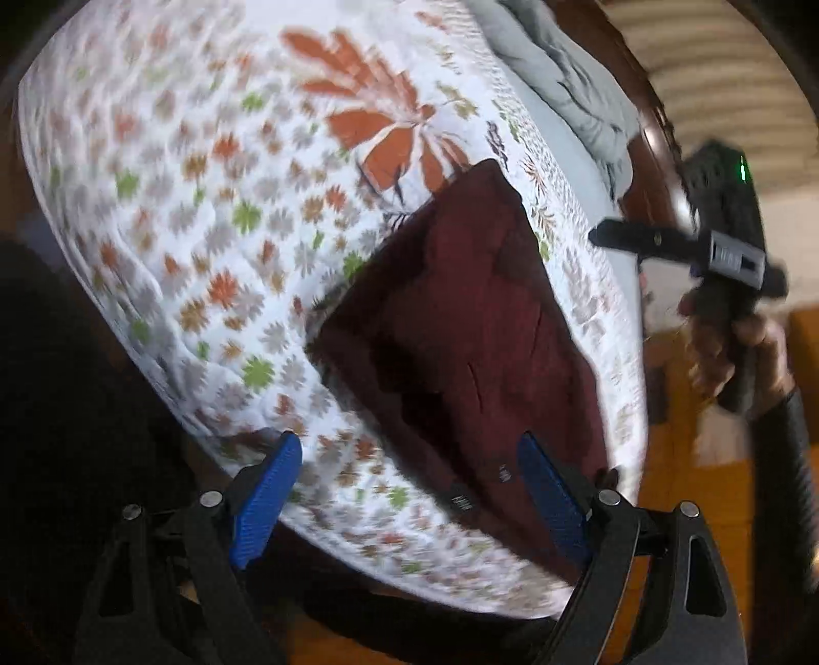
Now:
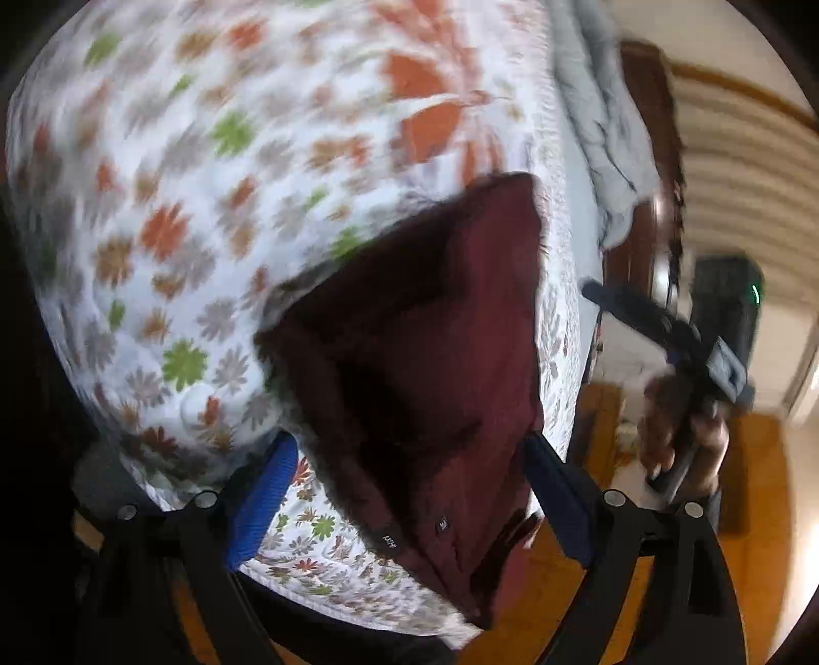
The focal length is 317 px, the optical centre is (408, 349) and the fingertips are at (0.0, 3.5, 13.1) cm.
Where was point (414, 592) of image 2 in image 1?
[512, 565]
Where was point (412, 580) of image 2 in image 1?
[507, 552]
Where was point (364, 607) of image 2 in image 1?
[463, 585]
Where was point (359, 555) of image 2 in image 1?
[442, 525]
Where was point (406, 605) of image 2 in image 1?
[507, 581]
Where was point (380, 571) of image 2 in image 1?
[467, 541]
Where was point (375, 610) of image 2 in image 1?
[476, 587]
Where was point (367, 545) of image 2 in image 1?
[448, 514]
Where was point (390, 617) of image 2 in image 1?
[494, 595]
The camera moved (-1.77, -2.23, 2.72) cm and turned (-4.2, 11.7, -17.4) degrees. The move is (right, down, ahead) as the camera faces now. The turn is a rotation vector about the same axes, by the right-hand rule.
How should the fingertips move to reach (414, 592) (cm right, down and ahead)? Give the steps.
Same point in image 1: (512, 565)
Lens distortion: too large to triangulate
Estimated depth ≈ 20.1 cm
Right of the camera ≈ 0.4 cm
Down from the camera ≈ 19.7 cm
Offset = (right, down, depth) - fingertips = (0.4, 19.7, 20.1) - (0.0, 3.5, 13.1) = (0.4, 16.2, 7.0) cm
Between the fingers? no
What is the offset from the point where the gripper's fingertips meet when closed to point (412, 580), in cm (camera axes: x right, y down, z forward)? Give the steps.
Same point in image 1: (507, 552)
Lens distortion: too large to triangulate
Estimated depth ≈ 19.1 cm
Right of the camera ≈ 0.3 cm
Down from the camera ≈ 17.3 cm
Offset = (right, down, depth) - fingertips = (0.3, 17.3, 19.1) - (0.0, 3.5, 13.1) = (0.3, 13.8, 6.0) cm
Between the fingers? no
